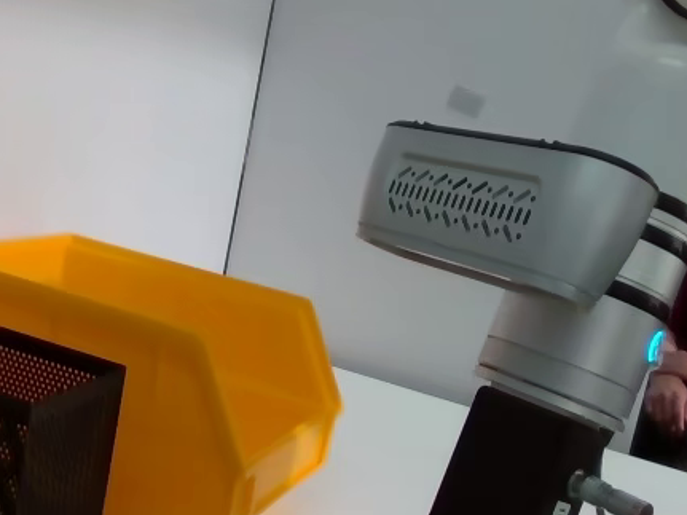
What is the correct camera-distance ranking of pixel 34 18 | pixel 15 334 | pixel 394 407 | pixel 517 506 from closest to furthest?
pixel 517 506 < pixel 15 334 < pixel 34 18 < pixel 394 407

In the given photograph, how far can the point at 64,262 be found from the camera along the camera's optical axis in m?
0.645

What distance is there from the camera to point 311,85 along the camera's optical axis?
2.996ft

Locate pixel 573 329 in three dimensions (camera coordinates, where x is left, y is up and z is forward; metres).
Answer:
(-0.081, -0.026, 0.352)

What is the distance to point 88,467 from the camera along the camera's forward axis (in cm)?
42.0

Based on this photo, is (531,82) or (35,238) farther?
(531,82)

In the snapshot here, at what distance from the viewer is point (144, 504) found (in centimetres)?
50.3

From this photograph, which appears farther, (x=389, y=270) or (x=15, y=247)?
(x=389, y=270)

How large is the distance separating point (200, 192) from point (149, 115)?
0.130 m

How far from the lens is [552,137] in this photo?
34.33 inches

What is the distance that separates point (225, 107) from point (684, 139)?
1.832ft

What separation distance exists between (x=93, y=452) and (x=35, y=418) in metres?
0.056

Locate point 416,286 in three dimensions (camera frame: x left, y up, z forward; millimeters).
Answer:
(-69, -27, 915)

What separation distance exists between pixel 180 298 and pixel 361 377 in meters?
0.324

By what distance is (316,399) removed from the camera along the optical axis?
0.593 metres

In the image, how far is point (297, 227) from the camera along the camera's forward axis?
93.5 cm

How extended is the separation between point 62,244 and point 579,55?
0.474m

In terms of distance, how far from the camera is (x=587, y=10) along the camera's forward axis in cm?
84.9

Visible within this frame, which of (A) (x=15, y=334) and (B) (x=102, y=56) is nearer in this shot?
(A) (x=15, y=334)

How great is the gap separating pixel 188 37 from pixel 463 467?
509mm

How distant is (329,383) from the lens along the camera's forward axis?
597mm

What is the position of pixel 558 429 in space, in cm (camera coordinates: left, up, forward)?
(-7.6, -6.1, 34.9)

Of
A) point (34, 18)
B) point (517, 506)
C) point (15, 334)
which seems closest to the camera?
point (517, 506)
